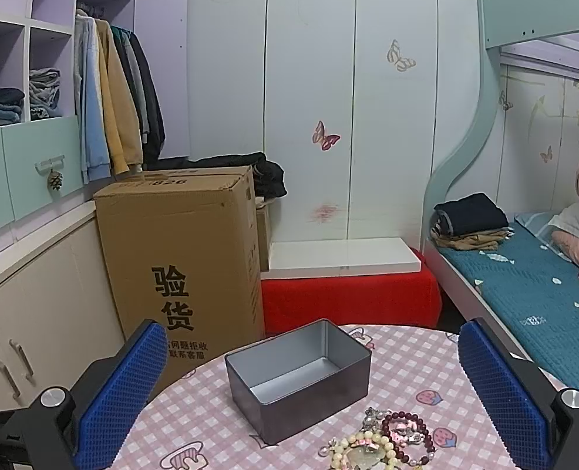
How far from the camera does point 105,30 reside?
1.012m

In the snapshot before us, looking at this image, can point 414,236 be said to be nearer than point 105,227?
No

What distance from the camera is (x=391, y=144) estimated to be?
5.300 ft

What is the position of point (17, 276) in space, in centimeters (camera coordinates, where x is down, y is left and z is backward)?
(9.7, 60.8, -63.9)

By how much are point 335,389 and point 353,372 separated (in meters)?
0.028

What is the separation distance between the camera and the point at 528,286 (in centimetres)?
112.9

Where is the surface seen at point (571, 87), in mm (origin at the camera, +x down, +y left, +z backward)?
(-815, -1550, -1442)

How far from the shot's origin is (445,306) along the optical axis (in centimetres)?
159.9

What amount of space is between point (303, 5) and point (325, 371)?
1529 mm

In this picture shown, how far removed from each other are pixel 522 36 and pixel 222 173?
128.8cm

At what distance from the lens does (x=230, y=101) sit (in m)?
1.546

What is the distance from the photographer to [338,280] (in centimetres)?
145.6

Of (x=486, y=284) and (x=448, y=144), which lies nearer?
(x=486, y=284)

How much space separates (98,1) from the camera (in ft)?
3.950

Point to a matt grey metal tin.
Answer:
(299, 382)

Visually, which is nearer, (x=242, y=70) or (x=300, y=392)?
(x=300, y=392)

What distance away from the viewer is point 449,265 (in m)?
1.428

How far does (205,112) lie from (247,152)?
271 millimetres
